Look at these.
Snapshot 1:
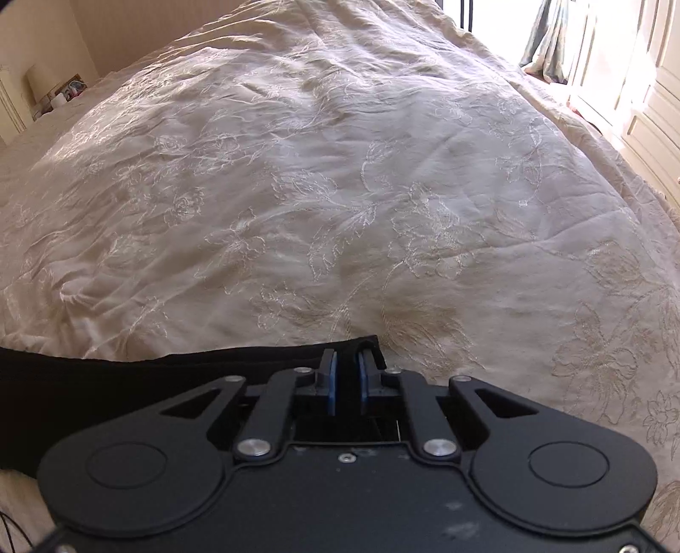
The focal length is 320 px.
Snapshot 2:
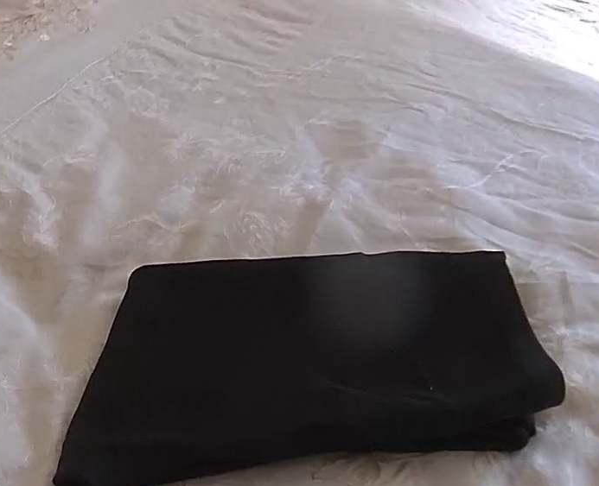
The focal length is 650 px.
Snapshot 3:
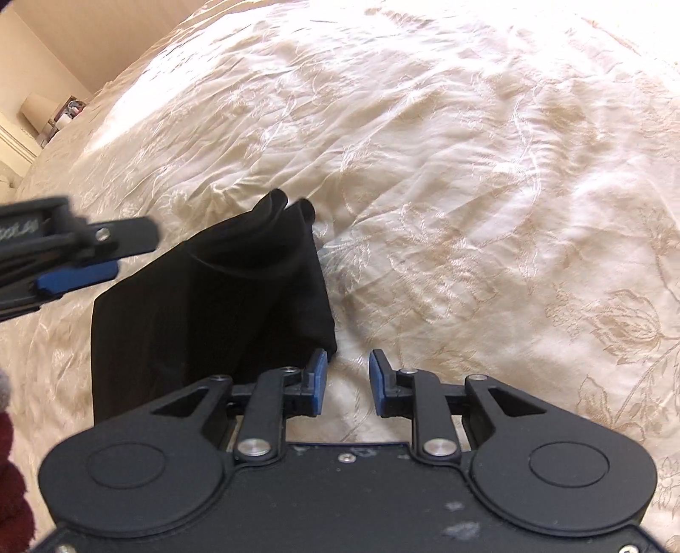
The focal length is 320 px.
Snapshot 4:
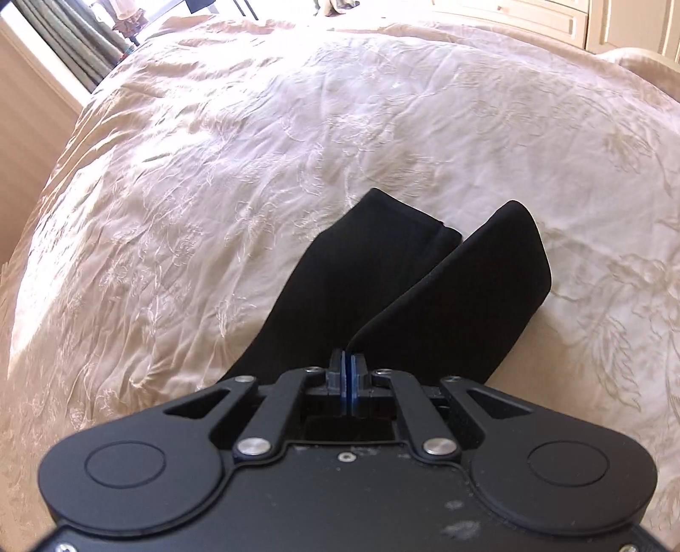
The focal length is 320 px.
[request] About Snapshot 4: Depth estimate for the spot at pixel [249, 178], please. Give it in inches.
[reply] approximately 13.8 inches
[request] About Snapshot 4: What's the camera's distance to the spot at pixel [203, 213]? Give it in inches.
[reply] approximately 13.9 inches
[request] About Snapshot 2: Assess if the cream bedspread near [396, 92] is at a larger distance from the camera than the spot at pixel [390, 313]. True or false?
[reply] true
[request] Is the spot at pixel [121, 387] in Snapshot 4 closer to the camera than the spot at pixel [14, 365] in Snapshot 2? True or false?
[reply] true
